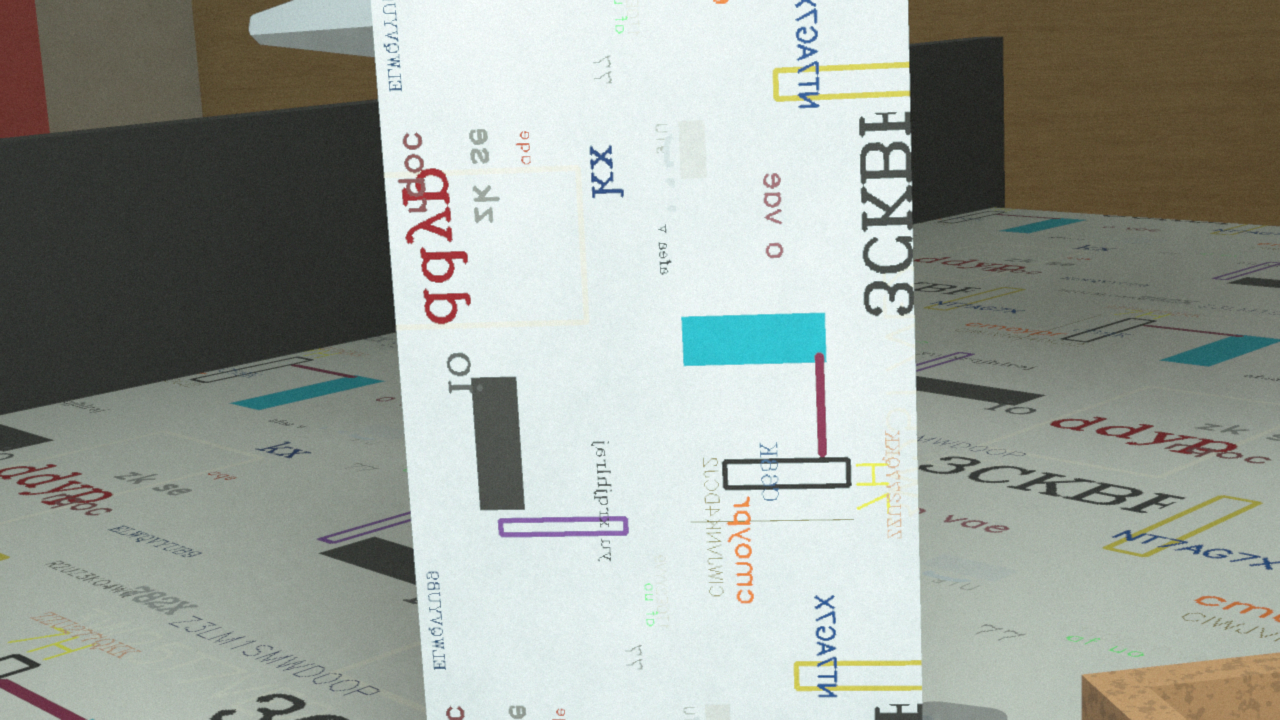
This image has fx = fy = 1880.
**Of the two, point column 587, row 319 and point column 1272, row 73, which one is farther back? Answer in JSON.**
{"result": "point column 1272, row 73"}

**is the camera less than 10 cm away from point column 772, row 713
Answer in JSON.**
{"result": false}

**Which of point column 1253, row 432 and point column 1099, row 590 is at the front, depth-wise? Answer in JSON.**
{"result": "point column 1099, row 590"}

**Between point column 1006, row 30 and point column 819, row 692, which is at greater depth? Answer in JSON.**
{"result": "point column 1006, row 30"}

